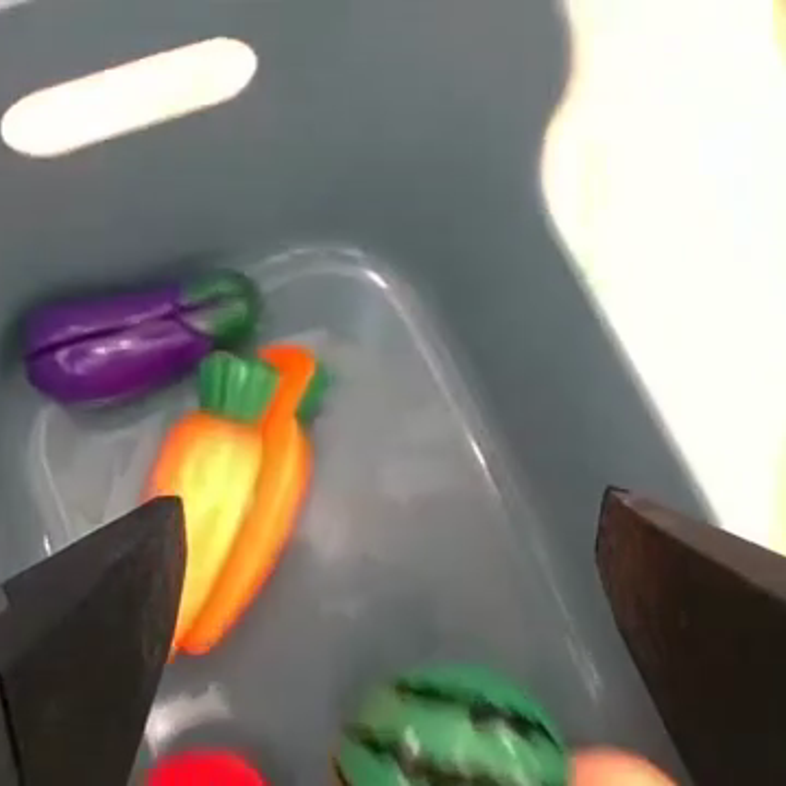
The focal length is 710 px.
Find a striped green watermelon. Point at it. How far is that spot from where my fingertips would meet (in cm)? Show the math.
Where the fingertips would meet: pixel (386, 524), depth: about 11.0 cm
Striped green watermelon: pixel (448, 730), depth: about 16.6 cm
Ahead = object depth - fingertip depth = 16.6 - 11.0 = 5.6 cm
Right of the fingertips: about 2.0 cm
Down from the fingertips: about 5.8 cm
Straight-line distance = sqrt(ahead^2 + right^2 + down^2) = sqrt(5.6^2 + 2.0^2 + 5.8^2) = 8.3 cm
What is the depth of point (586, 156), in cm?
27.2
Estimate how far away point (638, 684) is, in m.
0.209
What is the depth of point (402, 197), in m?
0.216
